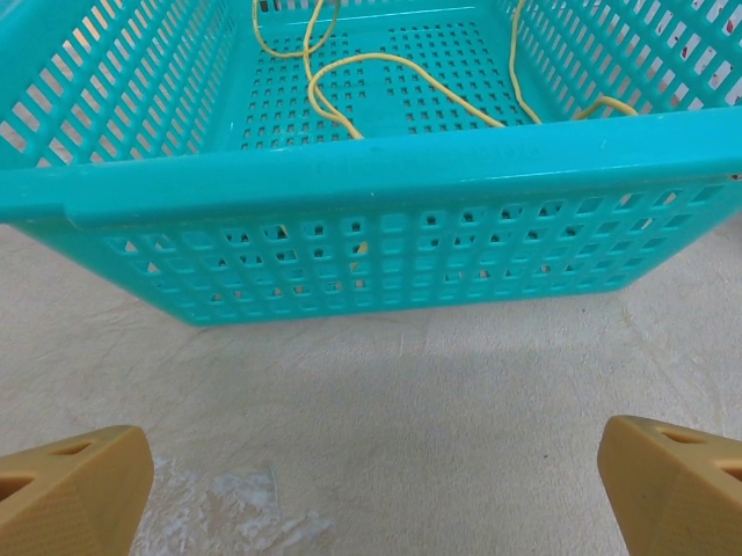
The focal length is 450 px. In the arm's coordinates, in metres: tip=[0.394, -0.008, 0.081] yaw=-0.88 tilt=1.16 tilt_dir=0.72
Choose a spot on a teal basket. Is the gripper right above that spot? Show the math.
Teal basket: pixel (135, 130)
Where the gripper would land: (381, 515)
Gap right in the picture ≈ -0.103 m
Gap up in the picture ≈ 0.139 m
Picture right, in the arm's axes = (cos(yaw), sin(yaw)) = (cos(-0.88), sin(-0.88)) = (0.637, -0.771)
Picture up, in the arm's axes = (-sin(yaw), cos(yaw)) = (0.771, 0.637)
Move = gap right × picture right + gap up × picture up = -0.103 × (0.637, -0.771) + 0.139 × (0.771, 0.637) = (0.042, 0.168) m
New position = tip + move = (0.394, -0.008) + (0.042, 0.168) = (0.436, 0.160) m
Length of the move = √(0.042² + 0.168²) = 0.173 m
Lined up (within 0.02 m)? 0.173 ≥ 0.02, so no
